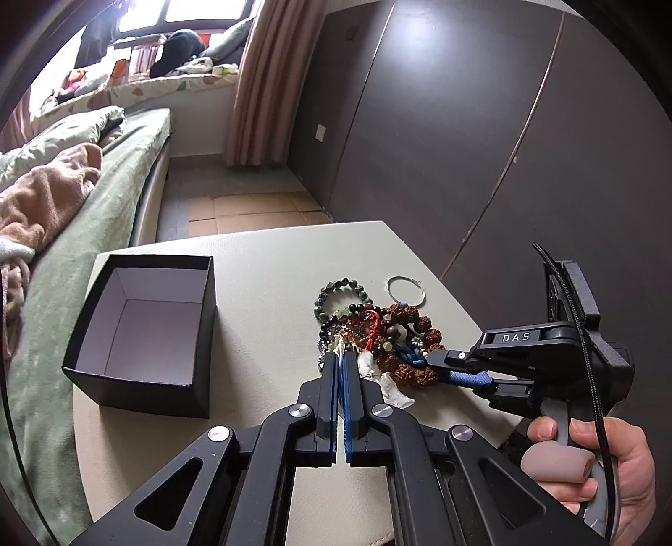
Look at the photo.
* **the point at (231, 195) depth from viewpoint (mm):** 1205
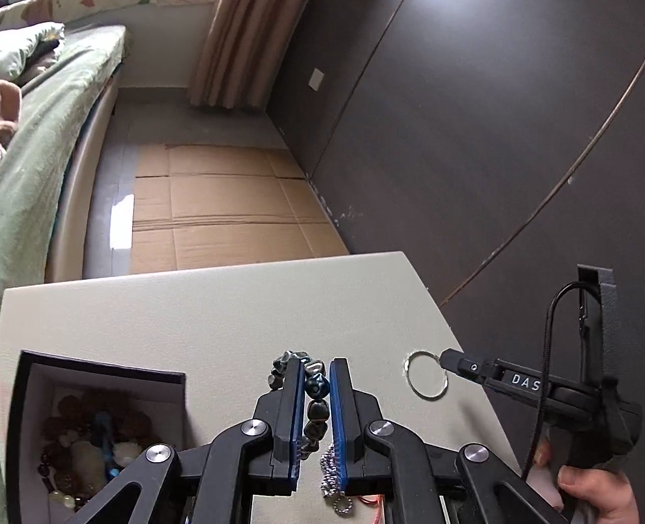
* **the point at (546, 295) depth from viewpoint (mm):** 493
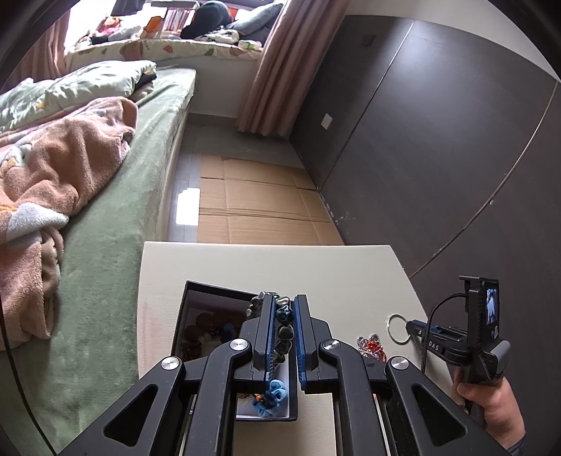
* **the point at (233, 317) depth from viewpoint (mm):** 205
